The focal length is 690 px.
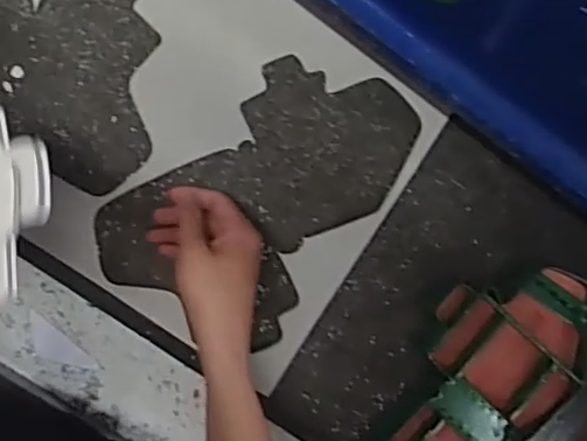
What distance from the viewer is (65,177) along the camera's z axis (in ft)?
1.90

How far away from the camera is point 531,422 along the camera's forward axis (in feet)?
2.35

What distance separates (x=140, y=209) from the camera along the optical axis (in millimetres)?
602

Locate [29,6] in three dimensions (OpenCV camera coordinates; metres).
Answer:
(-0.227, -0.183, 0.552)

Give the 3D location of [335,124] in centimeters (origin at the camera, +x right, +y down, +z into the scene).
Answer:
(3.5, -9.1, 64.7)

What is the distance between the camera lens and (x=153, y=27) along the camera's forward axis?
58.5cm

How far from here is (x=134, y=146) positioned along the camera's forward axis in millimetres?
592

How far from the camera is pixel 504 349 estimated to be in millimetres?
687

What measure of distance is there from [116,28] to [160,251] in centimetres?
19.9

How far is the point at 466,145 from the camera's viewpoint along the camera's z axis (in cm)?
68.4

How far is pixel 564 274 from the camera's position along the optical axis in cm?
68.9

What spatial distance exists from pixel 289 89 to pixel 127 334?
0.891 feet

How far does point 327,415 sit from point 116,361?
204 mm

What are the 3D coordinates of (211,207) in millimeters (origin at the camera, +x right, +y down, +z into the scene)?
(-71, -12, 570)

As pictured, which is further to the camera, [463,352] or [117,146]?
[463,352]

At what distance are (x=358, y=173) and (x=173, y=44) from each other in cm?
20.9

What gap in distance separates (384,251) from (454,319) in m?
0.08

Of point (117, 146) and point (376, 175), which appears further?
point (376, 175)

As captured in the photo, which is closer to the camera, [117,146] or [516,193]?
[117,146]

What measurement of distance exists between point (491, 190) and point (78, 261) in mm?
400

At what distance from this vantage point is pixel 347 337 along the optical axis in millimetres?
671
